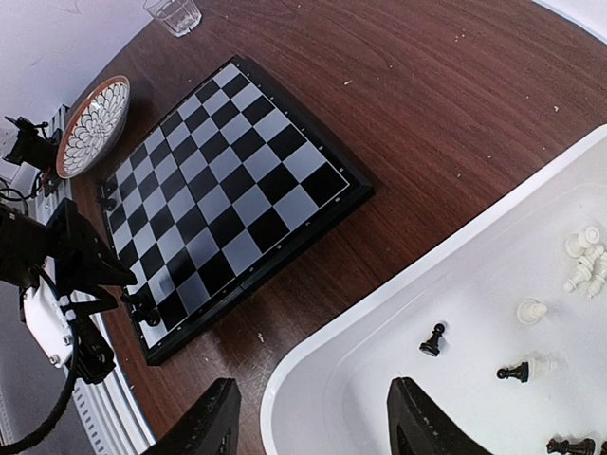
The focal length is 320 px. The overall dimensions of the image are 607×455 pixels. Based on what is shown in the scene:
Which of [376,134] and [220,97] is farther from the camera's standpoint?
[220,97]

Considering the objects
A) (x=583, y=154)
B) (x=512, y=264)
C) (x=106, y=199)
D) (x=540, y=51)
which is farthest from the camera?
(x=106, y=199)

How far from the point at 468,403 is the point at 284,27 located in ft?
1.60

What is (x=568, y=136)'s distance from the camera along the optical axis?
8.94 inches

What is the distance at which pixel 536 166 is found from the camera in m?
0.23

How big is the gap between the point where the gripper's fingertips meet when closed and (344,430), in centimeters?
15.6

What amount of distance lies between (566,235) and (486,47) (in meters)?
0.22

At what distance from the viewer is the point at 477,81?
275mm

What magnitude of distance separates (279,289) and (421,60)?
280 millimetres

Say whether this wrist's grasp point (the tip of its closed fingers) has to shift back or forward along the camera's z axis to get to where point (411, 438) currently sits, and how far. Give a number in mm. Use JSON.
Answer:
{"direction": "back", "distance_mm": 19}

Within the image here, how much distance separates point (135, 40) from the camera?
58.3cm

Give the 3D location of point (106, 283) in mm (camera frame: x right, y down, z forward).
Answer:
(-177, 52, 241)

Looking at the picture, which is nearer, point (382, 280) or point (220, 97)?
point (382, 280)

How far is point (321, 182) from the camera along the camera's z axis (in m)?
0.28

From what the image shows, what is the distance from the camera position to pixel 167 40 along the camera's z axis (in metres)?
0.51

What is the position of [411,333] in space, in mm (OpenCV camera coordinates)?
(78, 82, 227)

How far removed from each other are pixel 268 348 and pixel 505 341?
19.4 centimetres

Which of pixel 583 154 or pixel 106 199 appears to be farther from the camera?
pixel 106 199

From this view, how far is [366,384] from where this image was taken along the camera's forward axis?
225mm

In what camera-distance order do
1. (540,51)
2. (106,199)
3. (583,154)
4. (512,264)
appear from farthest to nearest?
(106,199)
(540,51)
(512,264)
(583,154)

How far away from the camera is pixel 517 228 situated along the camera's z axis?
0.20m

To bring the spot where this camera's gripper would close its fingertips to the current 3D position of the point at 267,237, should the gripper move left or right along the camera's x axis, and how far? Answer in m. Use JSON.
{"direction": "left", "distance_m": 0.037}

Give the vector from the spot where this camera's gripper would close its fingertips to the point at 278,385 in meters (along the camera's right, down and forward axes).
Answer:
(-0.019, 0.039, 0.079)

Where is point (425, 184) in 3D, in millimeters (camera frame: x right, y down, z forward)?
(100, -35, 263)

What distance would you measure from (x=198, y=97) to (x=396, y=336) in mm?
360

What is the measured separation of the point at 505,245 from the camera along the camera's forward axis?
218 millimetres

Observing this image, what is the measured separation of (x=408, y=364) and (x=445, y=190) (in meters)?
0.14
